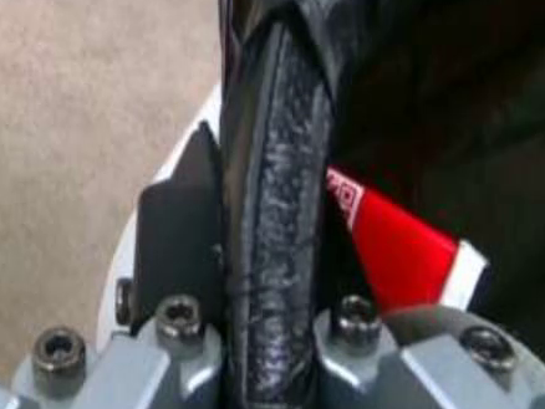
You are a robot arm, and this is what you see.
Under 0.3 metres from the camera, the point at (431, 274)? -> Yes
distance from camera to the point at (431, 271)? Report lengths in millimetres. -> That's 163 millimetres.
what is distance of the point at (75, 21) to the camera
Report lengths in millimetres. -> Close to 1055 millimetres.
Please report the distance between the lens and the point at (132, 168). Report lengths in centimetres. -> Looks like 89.9 centimetres.
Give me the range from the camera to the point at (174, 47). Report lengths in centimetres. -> 115.2 centimetres.
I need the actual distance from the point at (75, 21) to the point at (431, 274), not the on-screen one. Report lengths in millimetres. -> It comes to 1012 millimetres.
